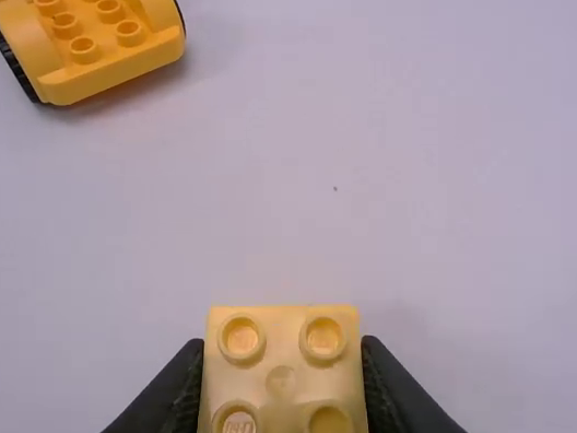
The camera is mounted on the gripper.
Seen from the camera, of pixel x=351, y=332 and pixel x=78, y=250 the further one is pixel x=78, y=250.
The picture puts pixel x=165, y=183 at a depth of 0.139 m.
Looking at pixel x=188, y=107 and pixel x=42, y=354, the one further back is pixel x=188, y=107.
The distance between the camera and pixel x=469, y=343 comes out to 0.116 m.
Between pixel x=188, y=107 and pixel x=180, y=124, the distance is 0.009 m.
